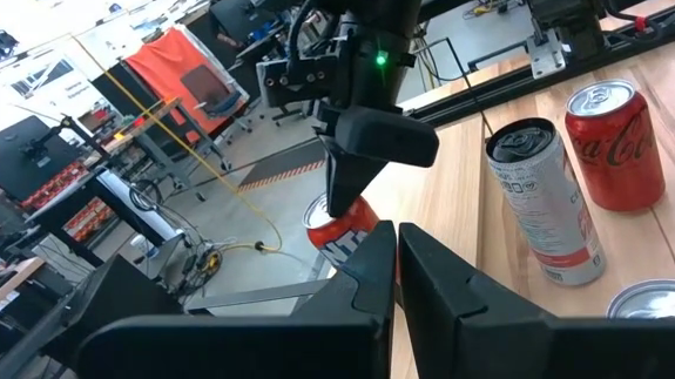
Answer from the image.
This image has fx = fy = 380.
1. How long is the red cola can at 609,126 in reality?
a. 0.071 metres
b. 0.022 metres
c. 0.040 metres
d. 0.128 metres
d
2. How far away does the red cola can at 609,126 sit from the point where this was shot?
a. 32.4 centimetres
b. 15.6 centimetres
a
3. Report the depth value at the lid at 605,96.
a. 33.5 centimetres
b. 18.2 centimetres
a
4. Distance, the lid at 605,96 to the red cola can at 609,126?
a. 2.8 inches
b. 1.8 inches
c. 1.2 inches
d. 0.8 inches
c
